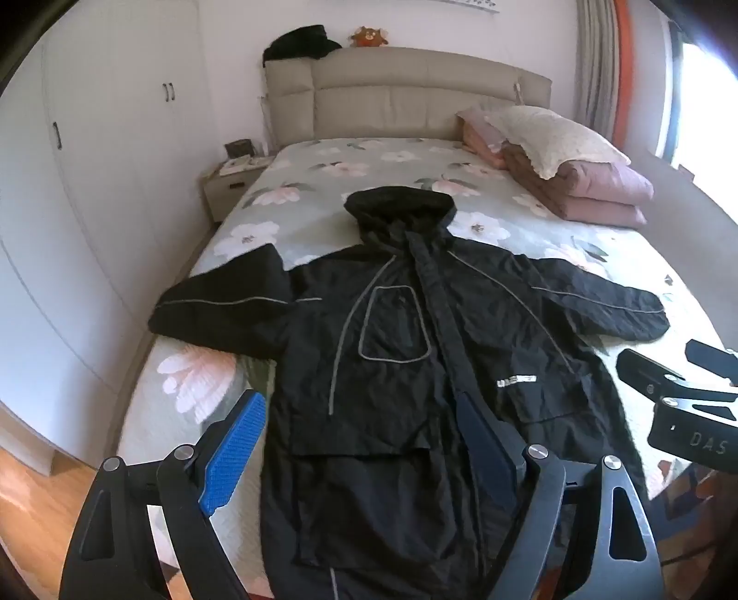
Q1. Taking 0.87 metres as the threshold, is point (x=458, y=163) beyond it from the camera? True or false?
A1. true

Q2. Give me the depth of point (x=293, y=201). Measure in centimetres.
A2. ~96.0 centimetres

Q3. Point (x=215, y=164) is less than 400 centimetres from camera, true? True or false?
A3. true

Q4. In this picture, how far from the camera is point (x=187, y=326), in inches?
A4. ~20.3 inches

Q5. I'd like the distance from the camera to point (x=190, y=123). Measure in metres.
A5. ~1.284 metres

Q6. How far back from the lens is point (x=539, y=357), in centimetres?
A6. ~41.8 centimetres

